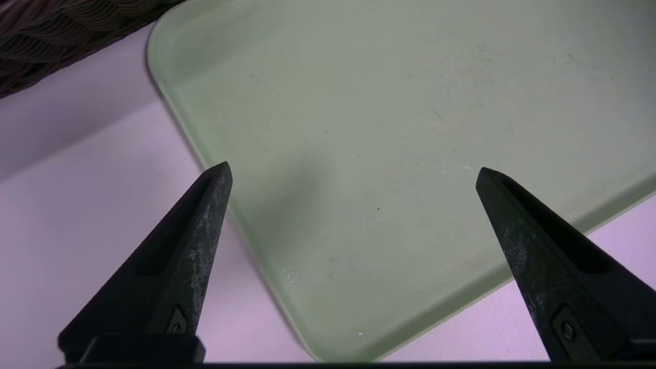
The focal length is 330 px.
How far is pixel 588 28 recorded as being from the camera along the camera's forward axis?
245 millimetres

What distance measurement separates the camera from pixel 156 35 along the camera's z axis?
21.8 centimetres

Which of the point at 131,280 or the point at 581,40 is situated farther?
the point at 581,40

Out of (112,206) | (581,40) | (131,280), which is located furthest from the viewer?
(581,40)

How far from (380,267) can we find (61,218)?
22.0cm

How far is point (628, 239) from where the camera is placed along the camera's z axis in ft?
0.801

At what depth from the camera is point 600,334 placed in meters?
0.067

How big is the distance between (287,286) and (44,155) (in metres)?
0.188

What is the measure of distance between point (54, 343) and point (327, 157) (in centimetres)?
22.3

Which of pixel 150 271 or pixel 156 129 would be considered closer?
pixel 150 271

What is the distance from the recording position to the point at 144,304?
67 millimetres

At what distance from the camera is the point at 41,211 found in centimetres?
22.1

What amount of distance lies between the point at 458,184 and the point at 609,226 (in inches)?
4.76

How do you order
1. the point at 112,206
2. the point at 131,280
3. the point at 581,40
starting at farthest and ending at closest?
1. the point at 581,40
2. the point at 112,206
3. the point at 131,280

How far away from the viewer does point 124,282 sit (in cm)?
7.2

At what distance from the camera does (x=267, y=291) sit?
9.03 inches

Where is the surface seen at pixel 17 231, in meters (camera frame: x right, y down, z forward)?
(-0.209, 0.030, 0.220)

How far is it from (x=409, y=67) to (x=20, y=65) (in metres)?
0.244

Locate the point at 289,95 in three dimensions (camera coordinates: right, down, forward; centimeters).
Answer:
(-2.7, -6.4, 23.0)

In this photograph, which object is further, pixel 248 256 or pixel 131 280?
pixel 248 256

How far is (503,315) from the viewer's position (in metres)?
0.237

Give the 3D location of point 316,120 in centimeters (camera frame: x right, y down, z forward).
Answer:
(-0.8, -4.6, 23.1)

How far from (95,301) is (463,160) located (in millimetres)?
227
